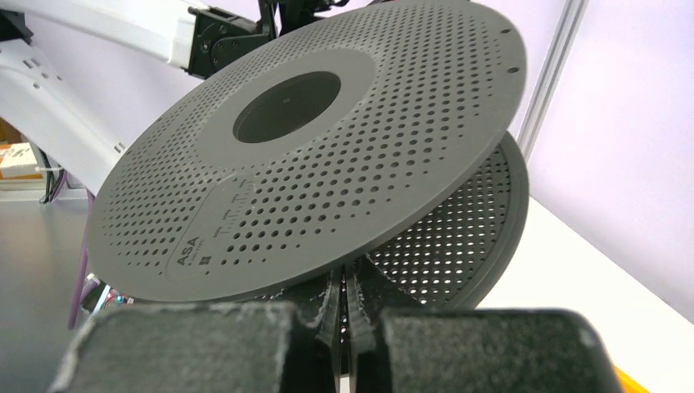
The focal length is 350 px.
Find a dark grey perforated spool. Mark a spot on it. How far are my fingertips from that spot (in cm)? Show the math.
Where the fingertips would meet: at (344, 242), depth ≈ 14.9 cm
Dark grey perforated spool: at (230, 216), depth ≈ 11.7 cm
Forward = object depth - fingertip depth = 11.7 - 14.9 = -3.2 cm
Right of the fingertips ≈ -3.8 cm
Down from the fingertips ≈ -1.2 cm
Total distance = √(forward² + right² + down²) = √((-3.2)² + (-3.8)² + (-1.2)²) = 5.1 cm
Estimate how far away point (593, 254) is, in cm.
66.3
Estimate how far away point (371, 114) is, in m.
0.13
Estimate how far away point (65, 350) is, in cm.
40.0
